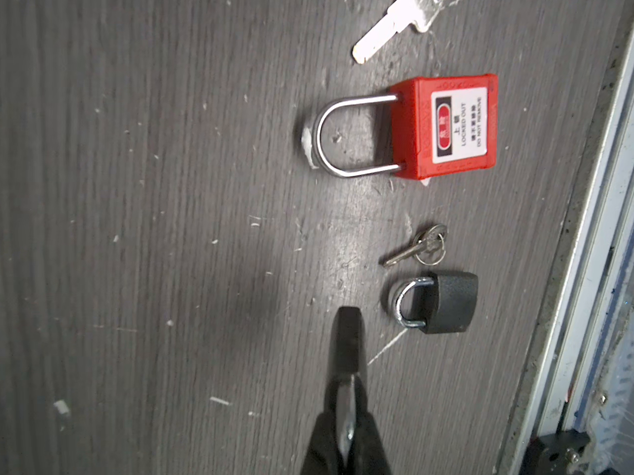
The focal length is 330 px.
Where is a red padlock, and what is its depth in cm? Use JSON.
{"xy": [444, 127], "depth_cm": 14.2}
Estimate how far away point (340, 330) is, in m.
0.103
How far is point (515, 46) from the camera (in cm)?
17.2
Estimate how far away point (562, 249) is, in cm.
22.6
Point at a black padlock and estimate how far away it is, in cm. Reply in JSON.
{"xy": [446, 302], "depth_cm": 17.5}
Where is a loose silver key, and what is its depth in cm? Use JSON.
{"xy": [401, 12], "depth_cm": 14.3}
